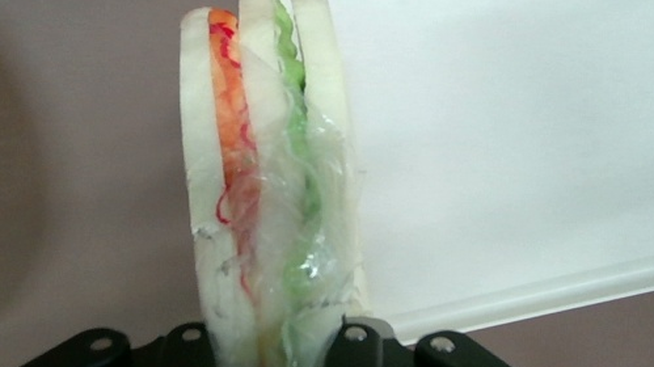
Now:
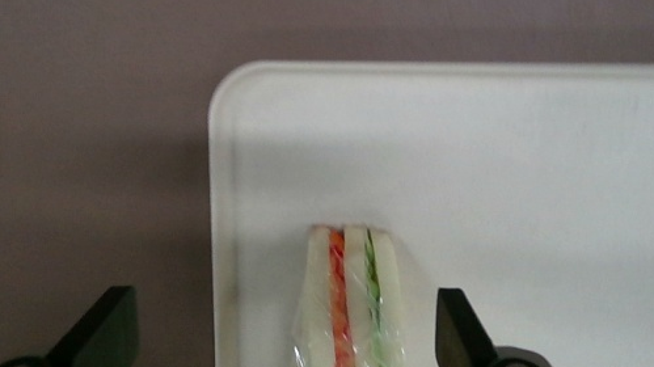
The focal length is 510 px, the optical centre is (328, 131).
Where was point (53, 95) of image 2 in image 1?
[101, 55]
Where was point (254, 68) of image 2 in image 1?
out of view
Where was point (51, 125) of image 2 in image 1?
[108, 83]
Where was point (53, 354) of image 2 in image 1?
on the gripper
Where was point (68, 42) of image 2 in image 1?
[102, 1]
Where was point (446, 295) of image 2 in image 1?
on the gripper
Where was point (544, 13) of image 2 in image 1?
out of view
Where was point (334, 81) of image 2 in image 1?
out of view
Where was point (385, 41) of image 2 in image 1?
out of view
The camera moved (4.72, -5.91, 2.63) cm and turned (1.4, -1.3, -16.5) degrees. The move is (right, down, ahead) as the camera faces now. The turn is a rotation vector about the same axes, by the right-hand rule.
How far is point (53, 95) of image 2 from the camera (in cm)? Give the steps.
Match in image 1: (101, 55)
Lens distortion: small
With the camera's turn undone = (101, 55) rotated by (-1.4, 1.3, 16.5) degrees = (144, 9)
Parallax in x = 144 - 53 = 91 px
Pixels from centre = 144 - 328 = -184 px
Depth = (focal length * move right - pixels from centre * move ahead) / parallax = (510 * 4.72 - (-184) * 2.63) / 91 = (2407.2 - (-483.92)) / 91 = 2891.12 / 91 = 31.8 cm
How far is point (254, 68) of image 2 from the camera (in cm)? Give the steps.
Match in image 1: out of view, so can't triangulate
Estimated depth: about 29.2 cm
